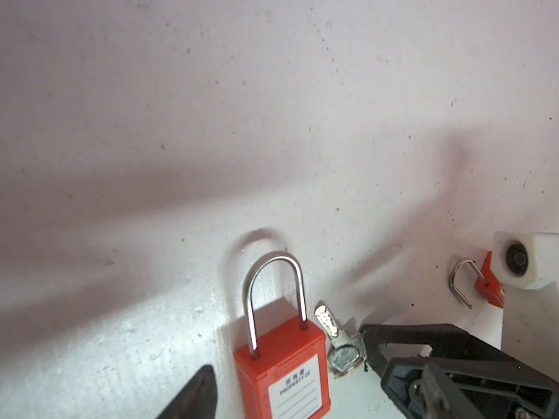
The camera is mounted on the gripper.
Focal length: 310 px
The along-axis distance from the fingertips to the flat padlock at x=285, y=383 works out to 2.8 cm.
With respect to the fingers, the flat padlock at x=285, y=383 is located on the left.
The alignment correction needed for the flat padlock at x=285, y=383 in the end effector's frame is 1.3 cm to the left and 3.7 cm down.
